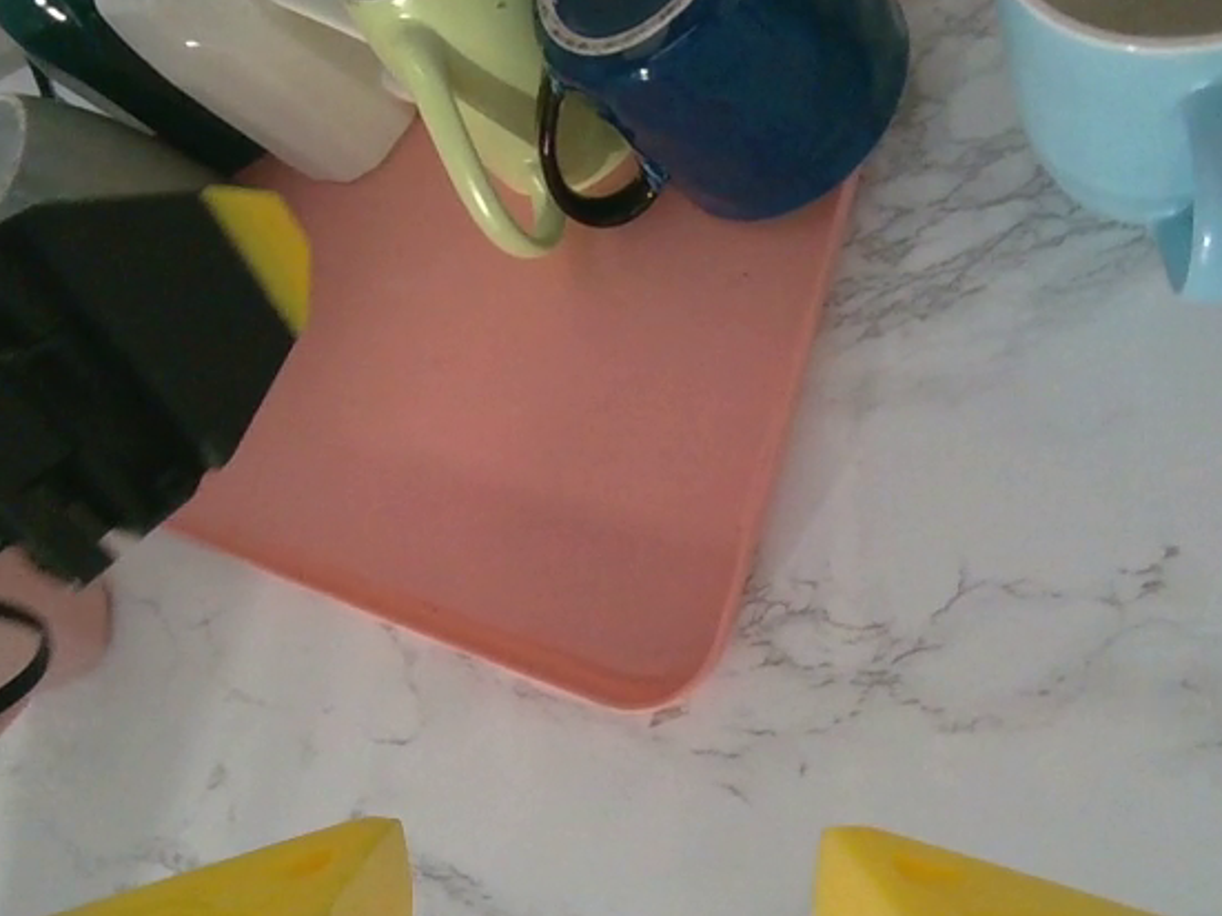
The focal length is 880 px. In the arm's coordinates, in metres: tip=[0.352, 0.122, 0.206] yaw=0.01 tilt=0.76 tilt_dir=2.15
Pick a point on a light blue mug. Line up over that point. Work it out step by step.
Light blue mug: at (1165, 98)
Spot straight below the gripper: (906, 754)
Error right in the image: about 0.072 m
Error up in the image: about 0.133 m
Image right, in the arm's axes = (cos(yaw), sin(yaw)) = (cos(0.01), sin(0.01)) = (1.000, 0.010)
Image up, in the arm's axes = (-sin(yaw), cos(yaw)) = (-0.010, 1.000)
Move = error right * image right + error up * image up = 0.072 * (1.000, 0.010) + 0.133 * (-0.010, 1.000) = (0.071, 0.134) m
New position = tip + move = (0.352, 0.122) + (0.071, 0.134) = (0.423, 0.256) m
Distance to move = sqrt(0.071^2 + 0.134^2) = 0.152 m
Lined up before moving (within 0.02 m)? 0.152 >= 0.02, so no
